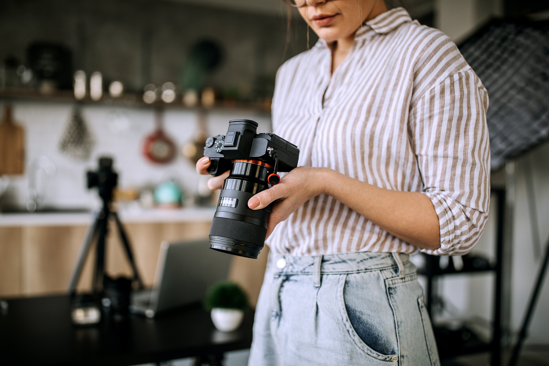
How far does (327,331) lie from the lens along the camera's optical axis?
0.65 metres

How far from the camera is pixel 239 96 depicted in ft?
12.4

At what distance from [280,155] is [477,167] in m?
0.30

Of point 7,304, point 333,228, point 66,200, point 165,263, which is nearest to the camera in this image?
point 333,228

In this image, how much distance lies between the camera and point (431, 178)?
0.64m

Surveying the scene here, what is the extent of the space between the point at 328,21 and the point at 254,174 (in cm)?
33

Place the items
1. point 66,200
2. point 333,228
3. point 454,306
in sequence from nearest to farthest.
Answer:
point 333,228 < point 454,306 < point 66,200

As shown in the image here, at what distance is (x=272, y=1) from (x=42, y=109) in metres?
2.24

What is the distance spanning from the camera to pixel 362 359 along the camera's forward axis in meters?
0.62

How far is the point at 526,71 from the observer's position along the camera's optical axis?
4.28 ft

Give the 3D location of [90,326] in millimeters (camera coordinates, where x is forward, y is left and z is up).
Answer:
(1210, 555, -435)

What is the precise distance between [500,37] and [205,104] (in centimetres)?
276

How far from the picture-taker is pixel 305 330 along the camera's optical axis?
676 millimetres

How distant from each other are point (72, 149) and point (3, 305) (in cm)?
236

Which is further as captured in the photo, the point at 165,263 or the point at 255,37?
the point at 255,37

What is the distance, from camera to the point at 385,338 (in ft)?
2.06

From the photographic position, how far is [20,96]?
3236 millimetres

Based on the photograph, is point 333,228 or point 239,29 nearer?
point 333,228

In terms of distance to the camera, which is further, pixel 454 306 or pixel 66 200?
pixel 66 200

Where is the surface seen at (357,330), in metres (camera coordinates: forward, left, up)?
(0.64, -0.13, -0.23)

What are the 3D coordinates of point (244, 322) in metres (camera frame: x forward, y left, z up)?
(1.29, 0.10, -0.45)

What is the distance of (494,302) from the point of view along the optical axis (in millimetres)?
2023

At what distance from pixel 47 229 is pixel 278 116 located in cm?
256
